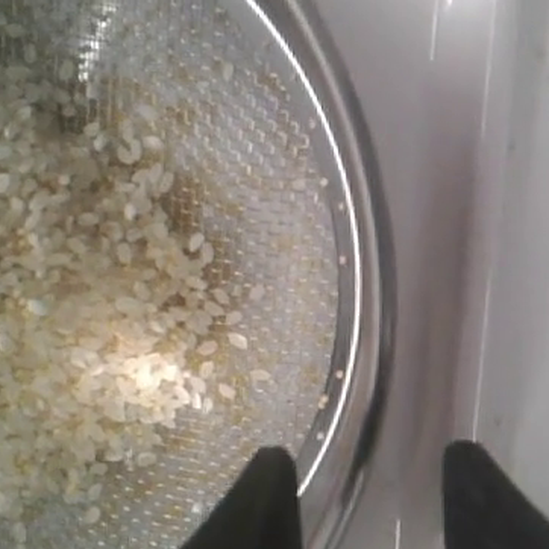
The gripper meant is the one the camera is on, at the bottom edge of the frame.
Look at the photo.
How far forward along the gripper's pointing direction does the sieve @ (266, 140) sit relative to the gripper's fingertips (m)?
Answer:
0.076 meters
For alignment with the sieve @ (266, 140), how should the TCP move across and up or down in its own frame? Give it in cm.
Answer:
1.9 centimeters to the left / 5.3 centimeters up
